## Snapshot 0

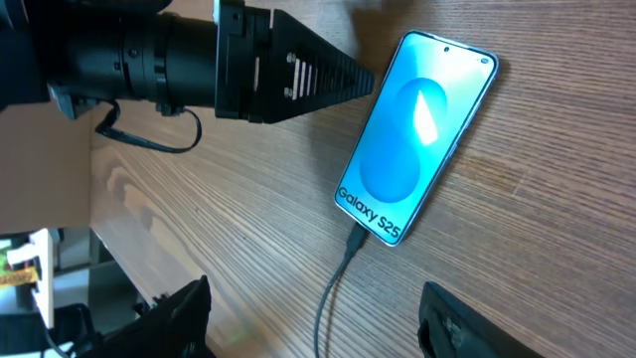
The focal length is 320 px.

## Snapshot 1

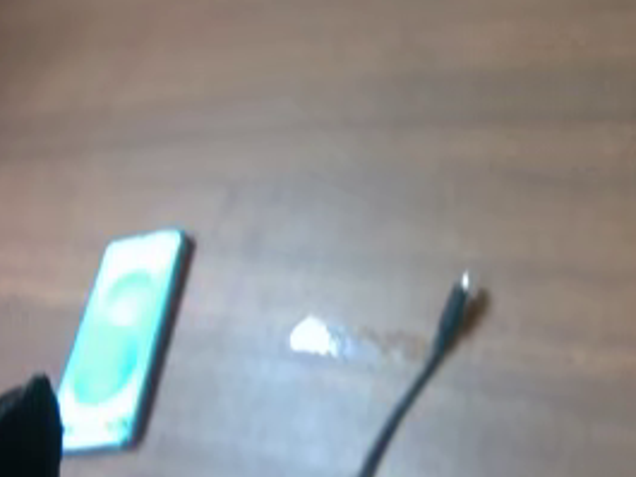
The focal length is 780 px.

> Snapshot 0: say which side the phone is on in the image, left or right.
right
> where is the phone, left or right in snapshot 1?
left
